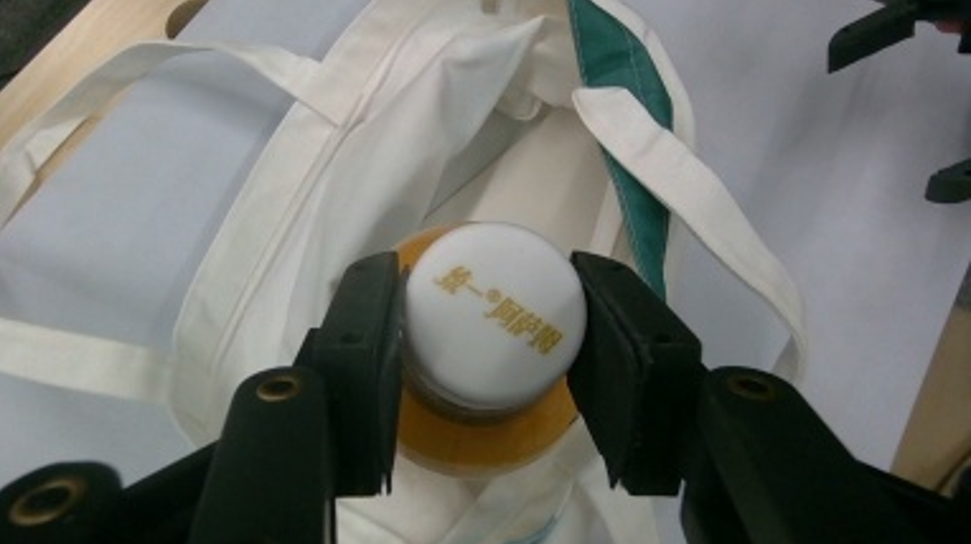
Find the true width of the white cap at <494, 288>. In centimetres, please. 3.0 cm
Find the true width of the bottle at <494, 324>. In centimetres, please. 2.9 cm
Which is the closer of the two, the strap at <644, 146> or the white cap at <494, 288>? The white cap
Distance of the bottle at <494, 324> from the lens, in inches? 3.6 in
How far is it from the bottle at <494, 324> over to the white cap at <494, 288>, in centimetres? 0.6 cm
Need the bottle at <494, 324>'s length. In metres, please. 0.047 m
